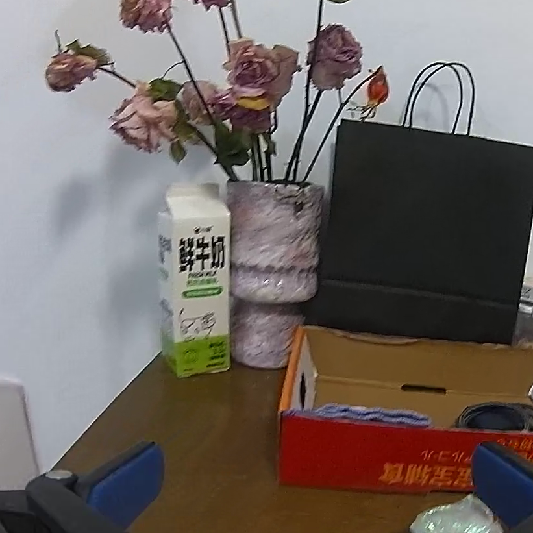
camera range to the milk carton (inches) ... 22.2
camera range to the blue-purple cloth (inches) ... 15.2
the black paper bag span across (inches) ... 10.2
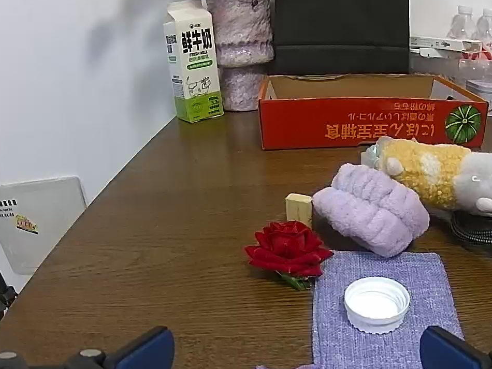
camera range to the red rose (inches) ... 10.6
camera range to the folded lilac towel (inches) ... 11.0
